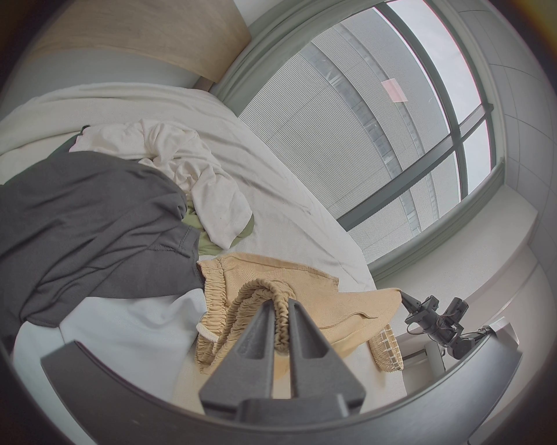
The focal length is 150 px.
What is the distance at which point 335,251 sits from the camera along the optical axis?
0.692m

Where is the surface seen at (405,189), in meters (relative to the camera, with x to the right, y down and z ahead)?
(1.161, -0.311, 1.102)

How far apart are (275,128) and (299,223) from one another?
0.875 m

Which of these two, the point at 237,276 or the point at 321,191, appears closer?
the point at 237,276

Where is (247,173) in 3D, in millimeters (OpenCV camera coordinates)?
(-101, -161, 467)

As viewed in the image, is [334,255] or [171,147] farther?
[334,255]

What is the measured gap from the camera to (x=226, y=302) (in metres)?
0.162

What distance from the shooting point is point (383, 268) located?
5.025ft

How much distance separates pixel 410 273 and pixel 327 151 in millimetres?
1787

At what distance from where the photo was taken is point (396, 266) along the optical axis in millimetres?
1508

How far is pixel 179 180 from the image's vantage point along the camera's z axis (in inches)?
8.05

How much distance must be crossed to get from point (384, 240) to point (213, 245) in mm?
1989

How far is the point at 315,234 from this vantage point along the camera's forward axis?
60.8 cm

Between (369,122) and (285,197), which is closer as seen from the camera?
(285,197)

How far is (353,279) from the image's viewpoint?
70.1 centimetres

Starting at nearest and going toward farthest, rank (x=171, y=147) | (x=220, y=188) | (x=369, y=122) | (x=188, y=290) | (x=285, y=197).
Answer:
(x=188, y=290) < (x=171, y=147) < (x=220, y=188) < (x=285, y=197) < (x=369, y=122)

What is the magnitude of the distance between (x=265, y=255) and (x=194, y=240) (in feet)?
0.544

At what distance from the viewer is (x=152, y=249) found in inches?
5.15

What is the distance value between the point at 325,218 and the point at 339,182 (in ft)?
1.594

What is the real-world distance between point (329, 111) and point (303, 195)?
2.326 feet

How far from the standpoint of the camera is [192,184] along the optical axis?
22.4cm

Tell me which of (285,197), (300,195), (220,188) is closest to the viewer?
(220,188)

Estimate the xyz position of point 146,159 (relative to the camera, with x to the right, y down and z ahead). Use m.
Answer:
(-0.193, -0.093, 0.163)
